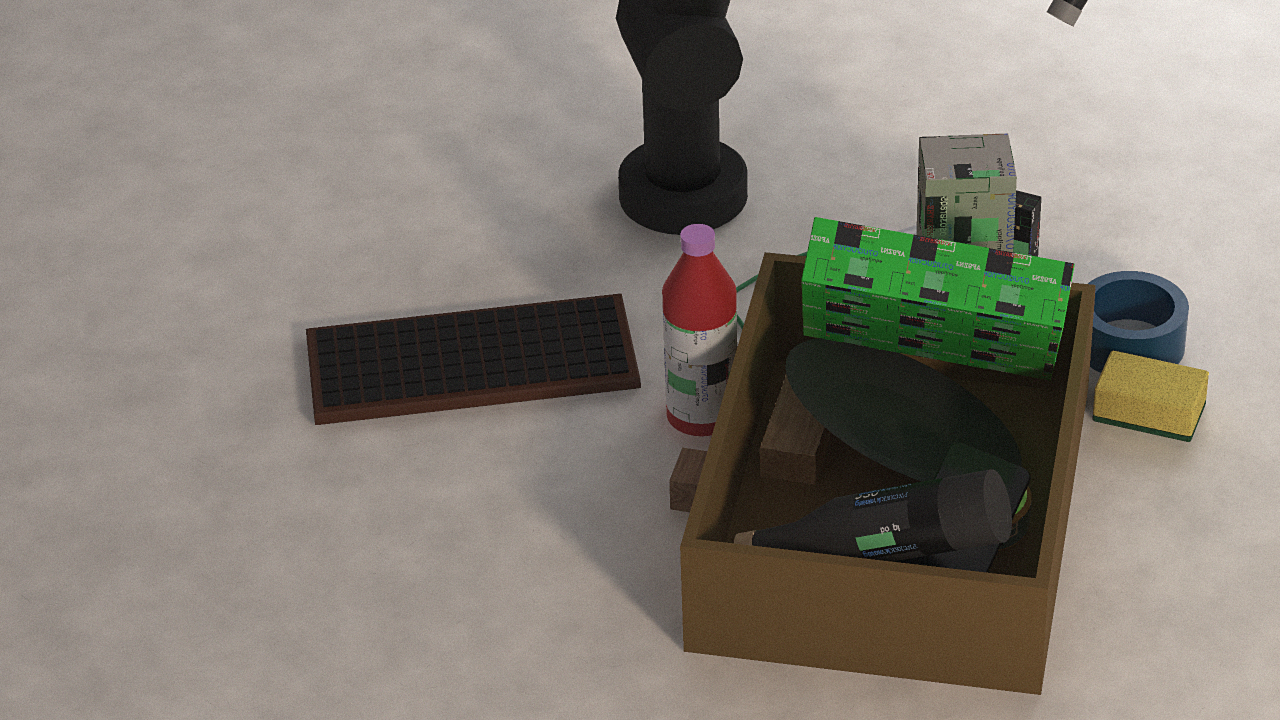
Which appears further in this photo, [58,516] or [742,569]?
[58,516]

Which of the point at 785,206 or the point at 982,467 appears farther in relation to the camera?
the point at 785,206

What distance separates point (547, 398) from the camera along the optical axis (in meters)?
2.973

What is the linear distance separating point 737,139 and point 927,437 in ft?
1.823

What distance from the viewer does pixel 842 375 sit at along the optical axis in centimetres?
286.7

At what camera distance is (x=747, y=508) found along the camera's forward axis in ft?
9.338

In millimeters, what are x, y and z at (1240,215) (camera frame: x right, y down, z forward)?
(587, -141, 3158)

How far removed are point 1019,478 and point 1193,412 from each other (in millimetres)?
229

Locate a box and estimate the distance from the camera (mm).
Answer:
(934, 298), 2721 mm

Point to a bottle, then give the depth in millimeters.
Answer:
(698, 333), 2852 millimeters

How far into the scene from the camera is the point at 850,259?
8.973 feet

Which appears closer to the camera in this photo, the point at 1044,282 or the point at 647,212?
the point at 1044,282

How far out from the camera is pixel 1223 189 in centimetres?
319.2

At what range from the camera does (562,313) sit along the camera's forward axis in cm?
304.7

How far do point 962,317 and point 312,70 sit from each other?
3.111 feet

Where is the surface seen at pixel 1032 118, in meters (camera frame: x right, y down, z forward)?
(0.400, -0.246, 3.296)

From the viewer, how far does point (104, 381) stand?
3.016m

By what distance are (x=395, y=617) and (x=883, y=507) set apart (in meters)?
0.439

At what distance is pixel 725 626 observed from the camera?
2686 mm
